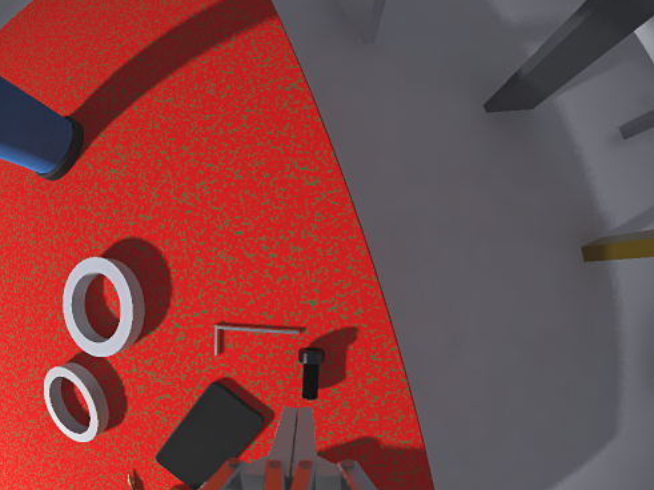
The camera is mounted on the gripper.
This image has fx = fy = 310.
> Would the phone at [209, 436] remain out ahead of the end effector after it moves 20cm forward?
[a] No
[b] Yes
a
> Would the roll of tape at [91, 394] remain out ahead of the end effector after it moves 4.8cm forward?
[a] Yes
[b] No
a
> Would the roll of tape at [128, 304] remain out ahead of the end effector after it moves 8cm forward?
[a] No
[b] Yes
b
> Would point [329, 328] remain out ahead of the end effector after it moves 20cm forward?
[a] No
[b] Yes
a
